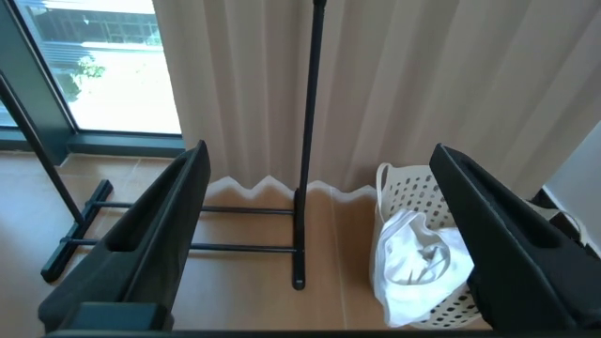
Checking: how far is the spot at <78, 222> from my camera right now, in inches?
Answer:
39.5 inches.
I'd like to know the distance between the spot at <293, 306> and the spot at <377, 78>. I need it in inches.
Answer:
29.2 inches.
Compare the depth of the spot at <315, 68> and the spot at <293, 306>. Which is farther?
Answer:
The spot at <293, 306>.
